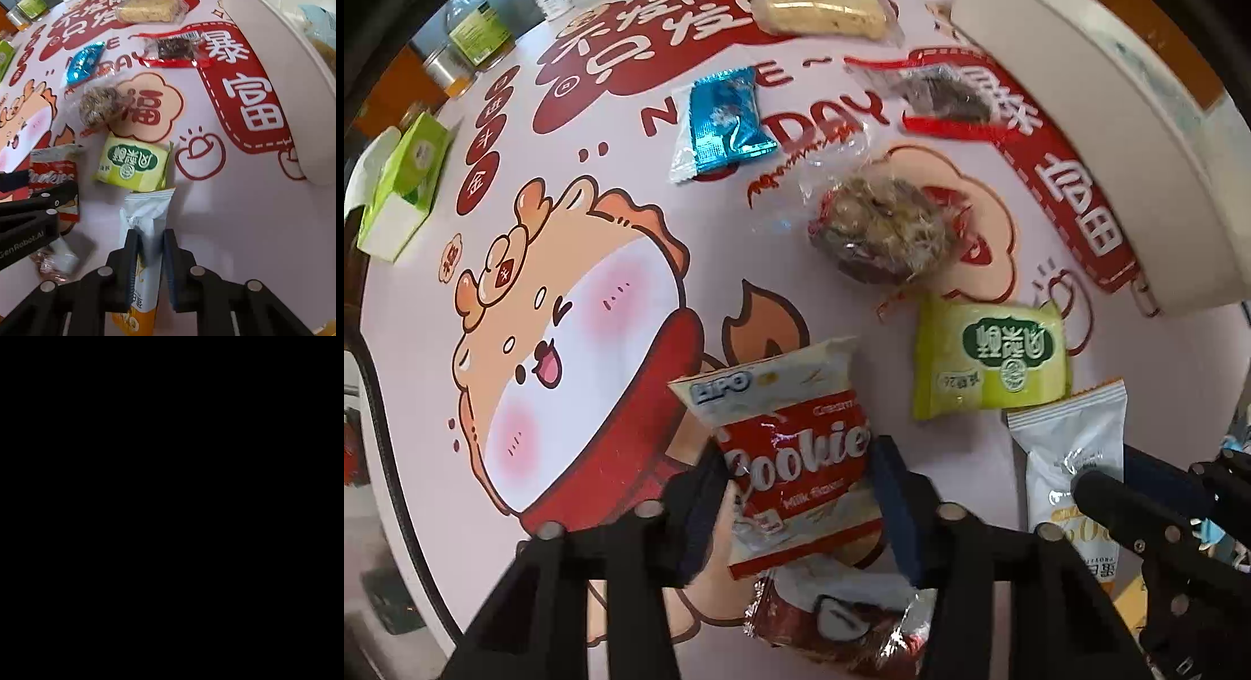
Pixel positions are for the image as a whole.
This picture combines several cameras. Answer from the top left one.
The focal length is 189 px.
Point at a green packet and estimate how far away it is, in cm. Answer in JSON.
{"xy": [134, 163], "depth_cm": 15.0}
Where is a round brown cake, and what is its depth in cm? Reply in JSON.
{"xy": [100, 105], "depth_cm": 15.4}
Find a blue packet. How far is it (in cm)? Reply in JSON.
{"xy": [84, 62], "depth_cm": 19.4}
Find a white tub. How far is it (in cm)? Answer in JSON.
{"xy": [273, 65], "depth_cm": 14.4}
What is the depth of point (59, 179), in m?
0.166
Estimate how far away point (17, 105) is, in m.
0.247
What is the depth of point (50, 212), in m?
0.106
